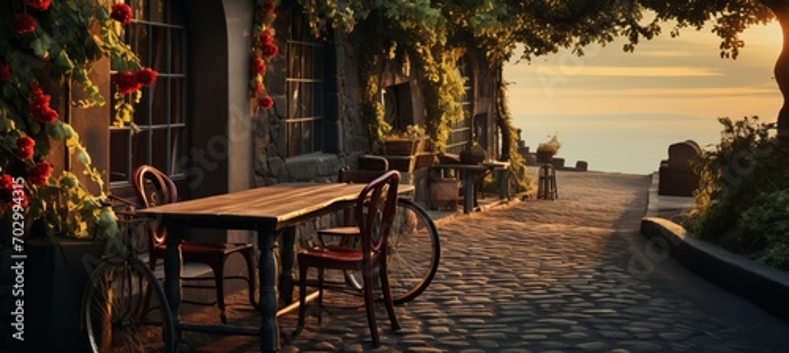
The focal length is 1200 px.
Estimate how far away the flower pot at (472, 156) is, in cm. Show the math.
Edges: (459, 154), (486, 154)
Physical span ≈ 38.3 cm
Apparent span = 486 - 459 = 27 px
Distance = focal length · physical span / apparent span = 1200 · 38.3 / 27 = 1702.2 cm
